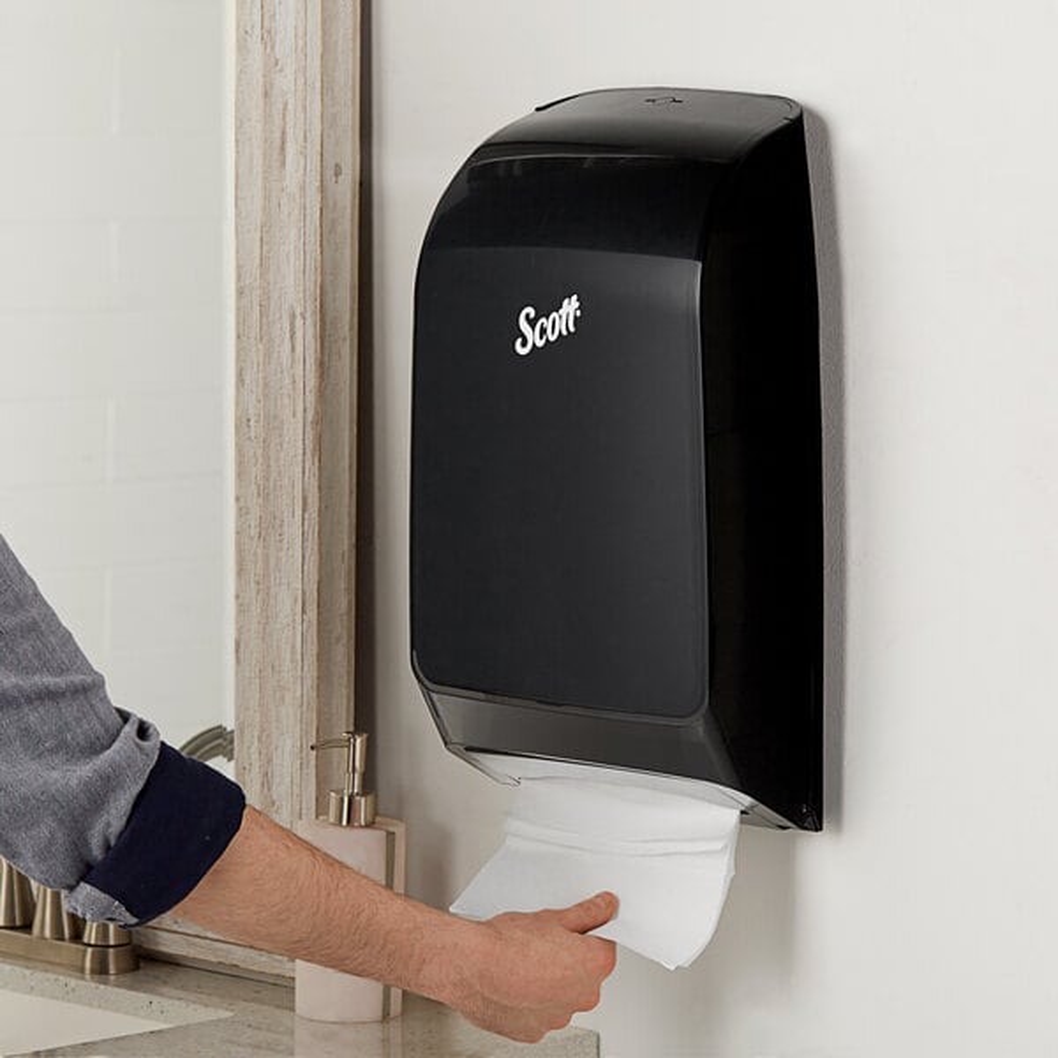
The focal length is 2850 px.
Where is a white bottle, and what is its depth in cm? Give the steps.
Location: (369, 859)
Opposite edges: (344, 1018), (358, 732)
Apparent span = √((358 - 344)² + (1018 - 732)²) = 286 px
Actual span ≈ 20.7 cm
Distance = focal length × actual span / apparent span = 2850 × 20.7 / 286 = 206.3 cm
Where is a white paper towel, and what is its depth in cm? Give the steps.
Location: (614, 859)
Opposite edges: (501, 849), (730, 877)
Apparent span = √((730 - 501)² + (877 - 849)²) = 231 px
Actual span ≈ 15.5 cm
Distance = focal length × actual span / apparent span = 2850 × 15.5 / 231 = 191.2 cm
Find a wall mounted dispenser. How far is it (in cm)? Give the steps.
Location: (623, 448)
Opposite edges: (618, 94), (633, 771)
Apparent span = √((633 - 618)² + (771 - 94)²) = 677 px
Actual span ≈ 44.1 cm
Distance = focal length × actual span / apparent span = 2850 × 44.1 / 677 = 185.6 cm
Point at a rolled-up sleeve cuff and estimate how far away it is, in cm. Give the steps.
Location: (163, 843)
Opposite edges: (99, 919), (219, 773)
Apparent span = √((219 - 99)² + (919 - 773)²) = 189 px
Actual span ≈ 11.5 cm
Distance = focal length × actual span / apparent span = 2850 × 11.5 / 189 = 173.4 cm
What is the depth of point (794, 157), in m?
1.863
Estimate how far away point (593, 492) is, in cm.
185.2
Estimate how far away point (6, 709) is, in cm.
168.2
